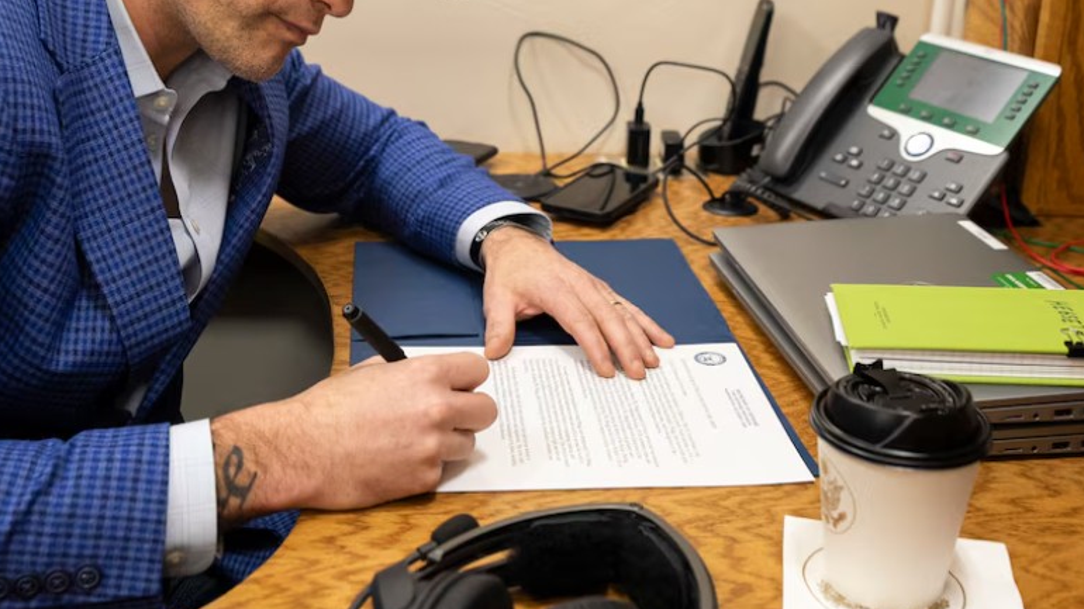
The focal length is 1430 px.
depth from camera for the green notebook at pixel (1001, 332)
Give it in centimeters. 86.1
Find the depth of the desk phone at pixel (897, 128). Give it in centimeters. 122.9
Please tell me the depth of the silver laptop at pixel (924, 259) as seen from the camera. Give it in centimeters. 103.6
